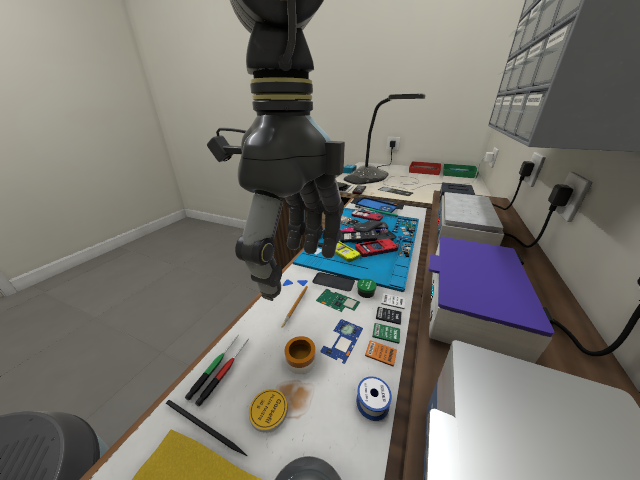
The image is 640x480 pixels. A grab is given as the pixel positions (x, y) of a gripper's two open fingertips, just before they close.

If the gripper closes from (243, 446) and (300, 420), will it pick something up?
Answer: No

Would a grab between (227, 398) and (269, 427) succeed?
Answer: No

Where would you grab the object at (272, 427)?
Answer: [[241, 421], [294, 399]]

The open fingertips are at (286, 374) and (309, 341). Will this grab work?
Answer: Yes

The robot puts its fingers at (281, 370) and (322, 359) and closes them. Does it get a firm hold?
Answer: Yes

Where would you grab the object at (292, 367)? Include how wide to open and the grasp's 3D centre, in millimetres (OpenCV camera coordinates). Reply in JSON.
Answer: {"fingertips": [[279, 360], [321, 354]], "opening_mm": 73, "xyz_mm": [-33, 201, 420]}

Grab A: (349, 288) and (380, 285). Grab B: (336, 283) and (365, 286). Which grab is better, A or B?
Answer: A

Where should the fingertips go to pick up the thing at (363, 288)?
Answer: [[352, 289], [379, 293]]

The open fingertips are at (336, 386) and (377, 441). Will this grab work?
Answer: No

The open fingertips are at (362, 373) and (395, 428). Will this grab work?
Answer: Yes

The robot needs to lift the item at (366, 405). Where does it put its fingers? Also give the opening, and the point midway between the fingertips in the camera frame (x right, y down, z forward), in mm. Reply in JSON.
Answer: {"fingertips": [[350, 392], [397, 409]], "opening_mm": 68, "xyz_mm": [78, 235, 359]}

